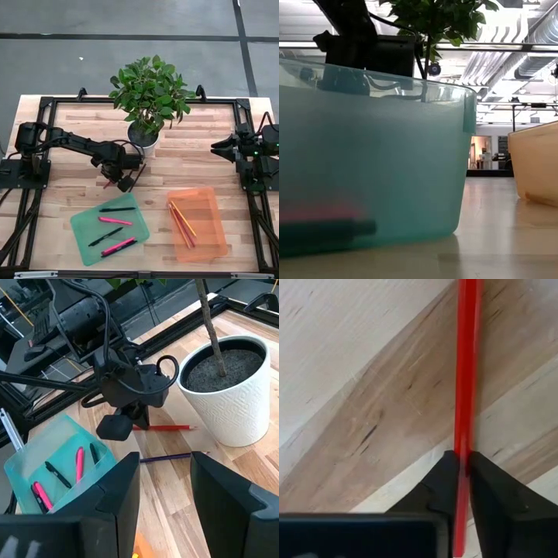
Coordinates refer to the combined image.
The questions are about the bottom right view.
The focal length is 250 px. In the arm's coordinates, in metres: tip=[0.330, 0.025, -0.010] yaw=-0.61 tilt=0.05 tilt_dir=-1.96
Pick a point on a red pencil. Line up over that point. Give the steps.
Red pencil: pixel (465, 371)
Where the gripper would land: (467, 462)
Offset right in the image ≈ -0.002 m
Offset up in the image ≈ 0.041 m
Image right, in the arm's axes = (cos(yaw), sin(yaw)) = (cos(-0.61), sin(-0.61)) = (0.820, -0.573)
Image up, in the arm's axes = (-sin(yaw), cos(yaw)) = (0.573, 0.820)
Move = offset right × image right + offset up × image up = -0.002 × (0.820, -0.573) + 0.041 × (0.573, 0.820) = (0.022, 0.035) m
New position = tip + move = (0.330, 0.025) + (0.022, 0.035) = (0.352, 0.060) m
Distance to move = √(0.022² + 0.035²) = 0.041 m
Already lined up (within 0.02 m)? 0.041 ≥ 0.02, so no
